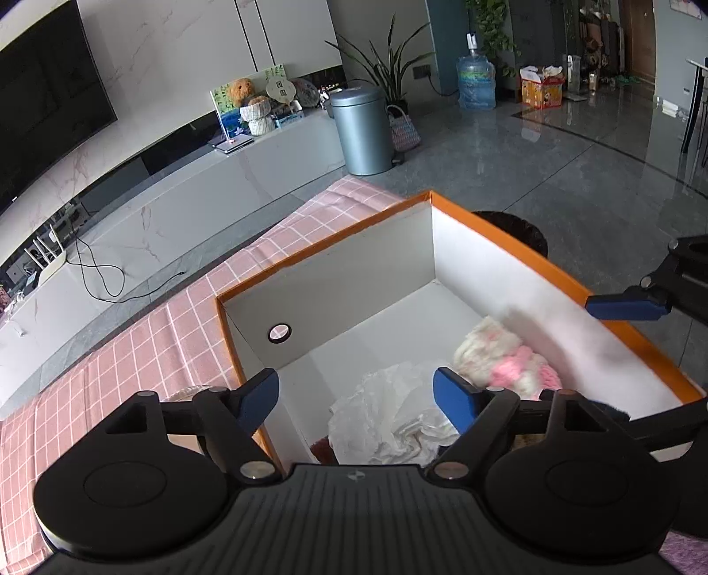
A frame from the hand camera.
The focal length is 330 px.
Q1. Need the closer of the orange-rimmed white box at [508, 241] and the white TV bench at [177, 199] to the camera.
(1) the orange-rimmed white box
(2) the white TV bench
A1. 1

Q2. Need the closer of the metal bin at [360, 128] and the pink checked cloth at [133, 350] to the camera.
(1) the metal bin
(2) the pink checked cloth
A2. 2

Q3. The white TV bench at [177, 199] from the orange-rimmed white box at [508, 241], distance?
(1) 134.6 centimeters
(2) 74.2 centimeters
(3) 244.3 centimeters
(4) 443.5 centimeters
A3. 1

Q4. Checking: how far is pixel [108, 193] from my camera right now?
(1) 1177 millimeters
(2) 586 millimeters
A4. 1

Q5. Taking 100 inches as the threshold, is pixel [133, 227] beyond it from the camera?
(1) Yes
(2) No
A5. 2

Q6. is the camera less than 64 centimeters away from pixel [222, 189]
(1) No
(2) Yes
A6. 1

